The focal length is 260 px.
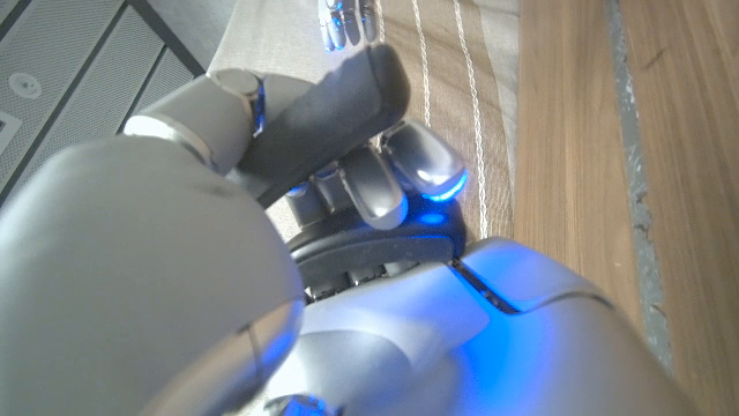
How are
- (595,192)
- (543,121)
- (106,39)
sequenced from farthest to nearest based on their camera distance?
1. (106,39)
2. (543,121)
3. (595,192)

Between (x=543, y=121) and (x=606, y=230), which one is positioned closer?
(x=606, y=230)

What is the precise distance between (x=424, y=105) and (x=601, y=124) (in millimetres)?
359

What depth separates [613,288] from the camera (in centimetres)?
23.7

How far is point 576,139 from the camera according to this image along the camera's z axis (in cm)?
35.5

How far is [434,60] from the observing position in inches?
25.70

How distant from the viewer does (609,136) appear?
0.944ft

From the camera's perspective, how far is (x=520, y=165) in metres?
0.522

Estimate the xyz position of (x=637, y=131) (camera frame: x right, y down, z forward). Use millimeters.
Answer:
(264, -74, 248)

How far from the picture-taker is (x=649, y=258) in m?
0.207

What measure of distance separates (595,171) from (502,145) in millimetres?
261

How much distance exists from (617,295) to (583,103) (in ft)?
0.841

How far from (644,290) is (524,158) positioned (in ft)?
1.228

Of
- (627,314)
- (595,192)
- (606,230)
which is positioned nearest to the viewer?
(627,314)

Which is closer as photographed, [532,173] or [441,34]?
[532,173]

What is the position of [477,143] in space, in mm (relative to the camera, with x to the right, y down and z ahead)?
(245, -141, 554)

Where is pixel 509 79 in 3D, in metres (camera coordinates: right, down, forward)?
(0.343, -0.293, 0.604)

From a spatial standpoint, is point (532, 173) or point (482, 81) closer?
point (532, 173)

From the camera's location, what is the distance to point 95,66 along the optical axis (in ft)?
2.670

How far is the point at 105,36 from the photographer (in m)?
0.834

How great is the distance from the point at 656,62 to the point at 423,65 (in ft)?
1.575

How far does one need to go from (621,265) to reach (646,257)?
25 mm

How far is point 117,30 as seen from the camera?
2.819 feet
